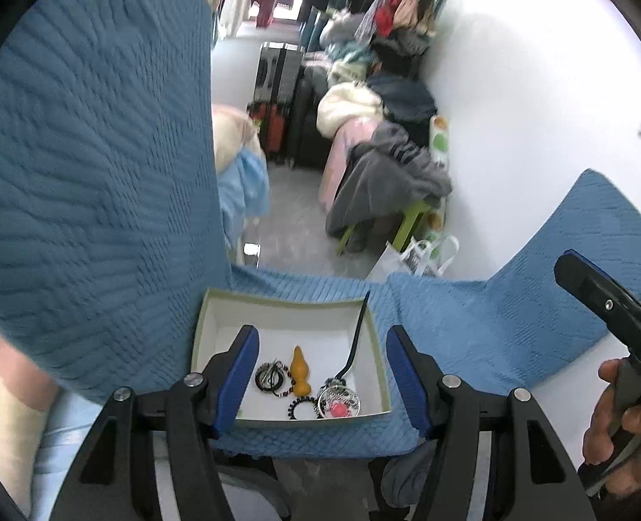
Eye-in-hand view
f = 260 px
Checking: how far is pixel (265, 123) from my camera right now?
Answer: 1511 mm
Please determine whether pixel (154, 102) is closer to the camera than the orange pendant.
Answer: Yes
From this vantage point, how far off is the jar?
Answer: Jar not visible
